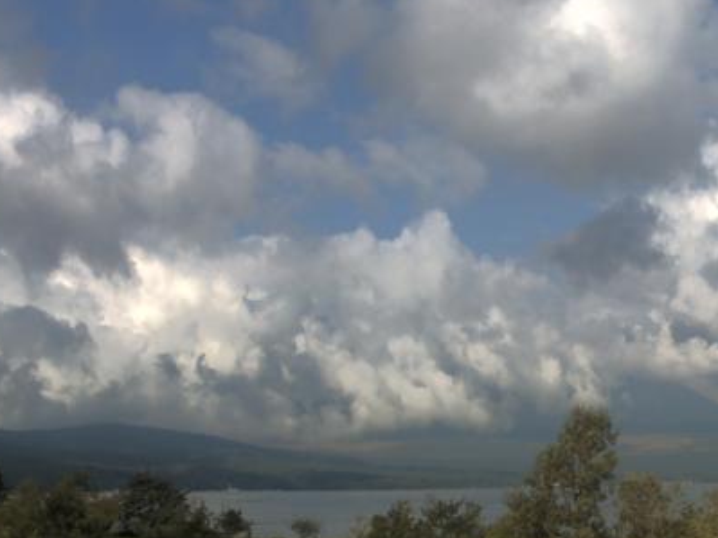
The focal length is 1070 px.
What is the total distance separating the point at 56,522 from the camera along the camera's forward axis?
39776mm

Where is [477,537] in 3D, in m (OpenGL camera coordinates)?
(6.77, -15.29, -60.36)

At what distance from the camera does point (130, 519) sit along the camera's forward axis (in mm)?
48917

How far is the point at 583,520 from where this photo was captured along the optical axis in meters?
42.2

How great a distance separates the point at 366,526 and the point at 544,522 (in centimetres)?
960

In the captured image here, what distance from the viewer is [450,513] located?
6231cm

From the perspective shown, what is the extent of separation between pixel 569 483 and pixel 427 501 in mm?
22409

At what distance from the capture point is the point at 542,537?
42.4 meters

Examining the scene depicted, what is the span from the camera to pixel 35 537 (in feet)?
118

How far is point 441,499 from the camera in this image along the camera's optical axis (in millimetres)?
64870

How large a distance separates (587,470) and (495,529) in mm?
12057

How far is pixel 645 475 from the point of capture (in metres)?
46.5

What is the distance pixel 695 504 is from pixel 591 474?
4.76 metres

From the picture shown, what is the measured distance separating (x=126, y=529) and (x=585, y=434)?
20.5 metres

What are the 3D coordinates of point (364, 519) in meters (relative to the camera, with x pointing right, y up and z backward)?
(0.26, -11.82, -50.15)

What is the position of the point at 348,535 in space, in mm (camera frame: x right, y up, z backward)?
(-511, -12612, -50212)

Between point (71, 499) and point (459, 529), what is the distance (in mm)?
26412

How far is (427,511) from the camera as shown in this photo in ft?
201
